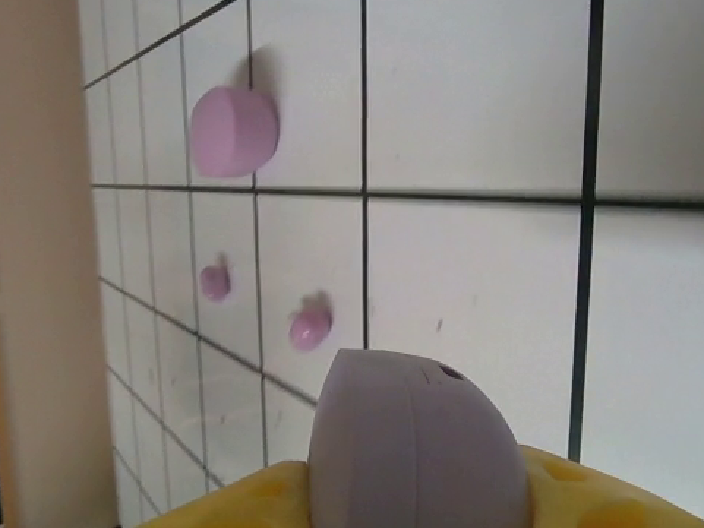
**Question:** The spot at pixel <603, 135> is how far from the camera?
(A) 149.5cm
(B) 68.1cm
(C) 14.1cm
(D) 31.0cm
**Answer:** C

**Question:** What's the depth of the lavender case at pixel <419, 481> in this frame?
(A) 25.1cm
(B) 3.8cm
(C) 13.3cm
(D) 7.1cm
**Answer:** D

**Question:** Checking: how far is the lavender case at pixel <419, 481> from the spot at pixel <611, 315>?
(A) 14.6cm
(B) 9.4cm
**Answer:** B

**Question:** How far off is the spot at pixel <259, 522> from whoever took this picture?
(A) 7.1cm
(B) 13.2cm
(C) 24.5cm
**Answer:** A

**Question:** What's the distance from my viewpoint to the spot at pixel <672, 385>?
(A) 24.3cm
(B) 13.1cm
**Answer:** B

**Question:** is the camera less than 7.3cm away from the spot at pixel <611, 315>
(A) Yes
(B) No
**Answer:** B

